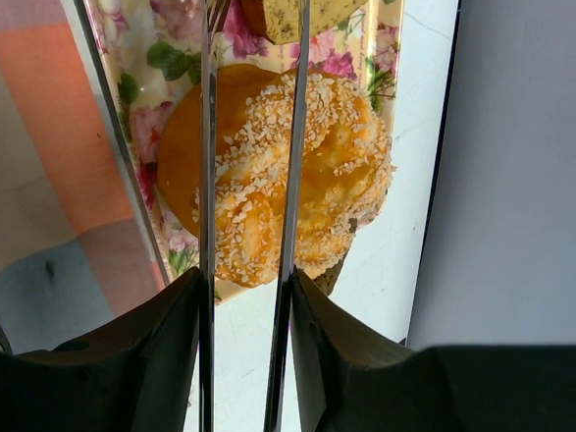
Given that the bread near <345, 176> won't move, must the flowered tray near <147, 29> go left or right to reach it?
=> right
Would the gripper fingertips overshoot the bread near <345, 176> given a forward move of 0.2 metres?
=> yes
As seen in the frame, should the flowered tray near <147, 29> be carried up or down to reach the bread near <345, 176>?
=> down
